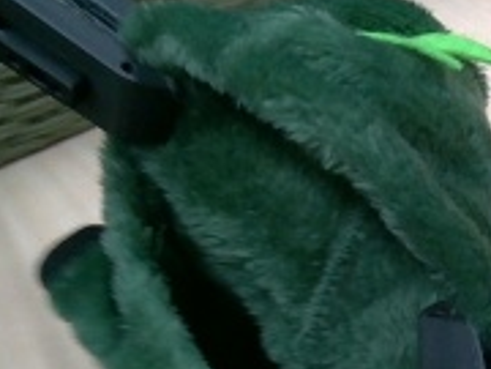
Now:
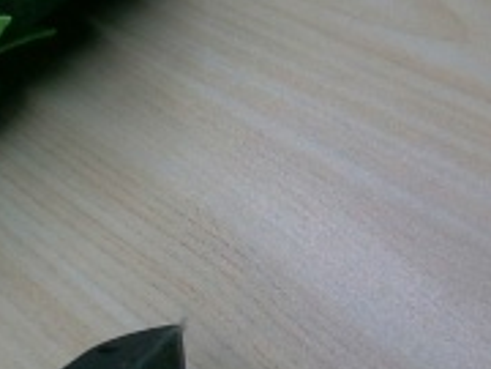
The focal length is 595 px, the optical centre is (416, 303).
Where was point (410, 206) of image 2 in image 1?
out of view
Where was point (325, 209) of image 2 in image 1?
out of view
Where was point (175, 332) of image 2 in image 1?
on the gripper
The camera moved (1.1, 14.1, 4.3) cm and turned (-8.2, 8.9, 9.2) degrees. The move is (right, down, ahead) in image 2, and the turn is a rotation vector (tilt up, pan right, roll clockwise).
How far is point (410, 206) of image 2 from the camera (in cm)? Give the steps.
Match in image 1: out of view, so can't triangulate
Depth ≈ 12.0 cm
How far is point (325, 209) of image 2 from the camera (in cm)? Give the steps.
Match in image 1: out of view, so can't triangulate
Depth ≈ 12.0 cm
